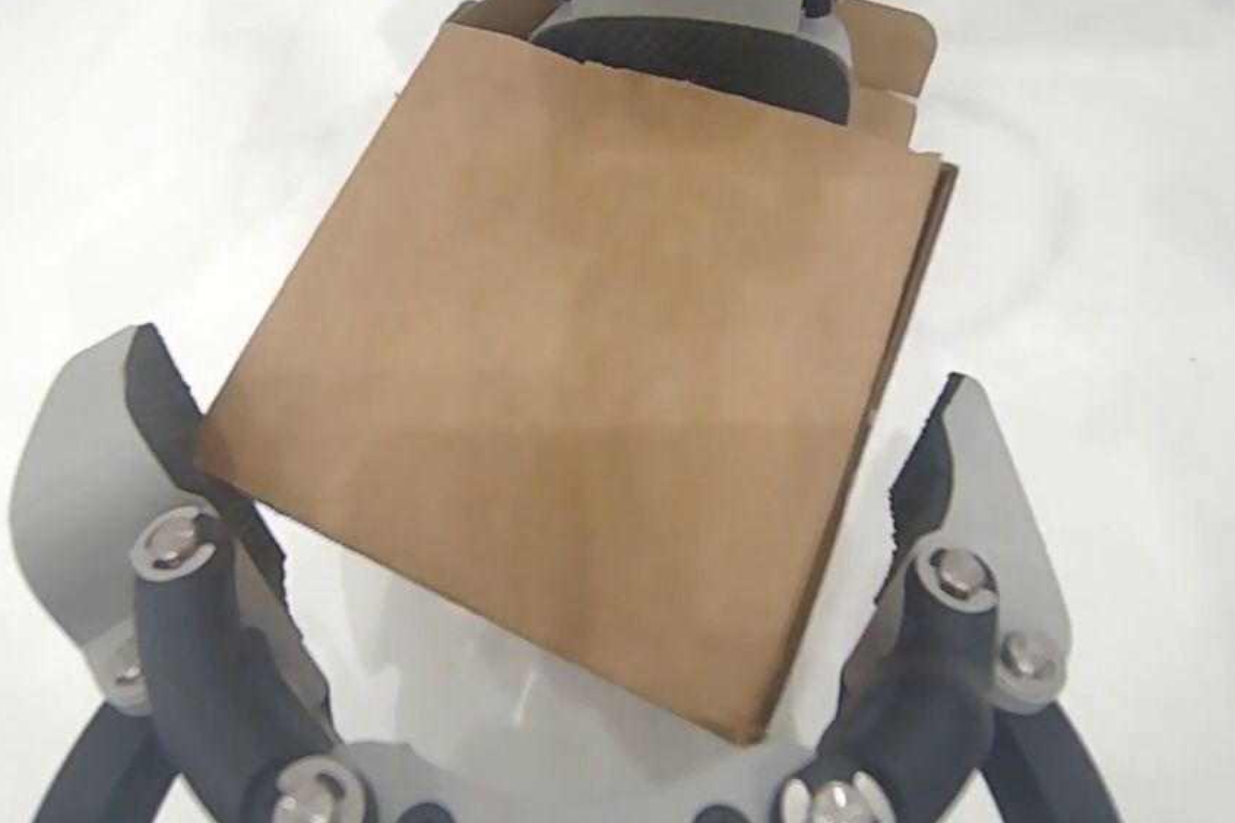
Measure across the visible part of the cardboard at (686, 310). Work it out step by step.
Actual size ≈ 8.7 cm
Edges: (367, 151), (874, 404)
Size in pixels = sqrt((874 - 367)^2 + (404 - 151)^2) = 567 px
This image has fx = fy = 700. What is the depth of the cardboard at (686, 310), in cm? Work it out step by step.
Distance = focal length * actual size / size in pixels = 700 * 8.7 / 567 = 10.7 cm
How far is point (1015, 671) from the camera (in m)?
0.079
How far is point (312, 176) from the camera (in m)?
0.208
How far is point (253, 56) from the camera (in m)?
0.231
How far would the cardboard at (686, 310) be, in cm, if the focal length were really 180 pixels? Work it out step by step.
Distance = focal length * actual size / size in pixels = 180 * 8.7 / 567 = 2.8 cm
